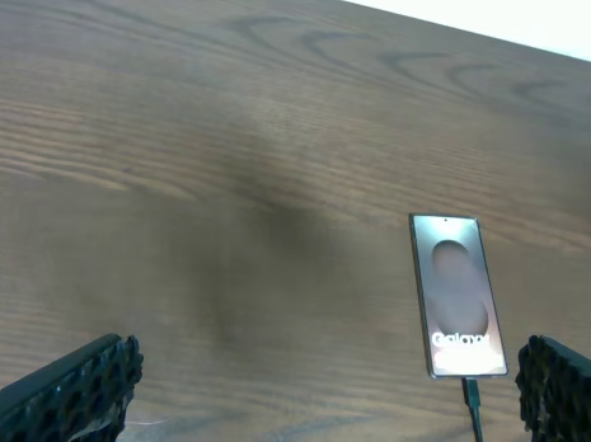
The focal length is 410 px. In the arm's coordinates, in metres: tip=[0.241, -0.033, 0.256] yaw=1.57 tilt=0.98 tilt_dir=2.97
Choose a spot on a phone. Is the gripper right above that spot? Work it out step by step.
Phone: pixel (458, 306)
Where the gripper would land: (243, 415)
Offset right in the picture ≈ 0.194 m
Offset up in the picture ≈ 0.099 m
Picture right, in the arm's axes = (cos(yaw), sin(yaw)) = (cos(1.57), sin(1.57)) = (0.001, 1.000)
Picture up, in the arm's axes = (-sin(yaw), cos(yaw)) = (-1.000, 0.001)
Move = offset right · picture right + offset up · picture up = 0.194 · (0.001, 1.000) + 0.099 · (-1.000, 0.001) = (-0.099, 0.194) m
Goal = tip + move = (0.241, -0.033) + (-0.099, 0.194) = (0.142, 0.161) m
Distance to move = √((-0.099)² + 0.194²) = 0.218 m
Lined up (within 0.02 m)? 0.218 ≥ 0.02, so no
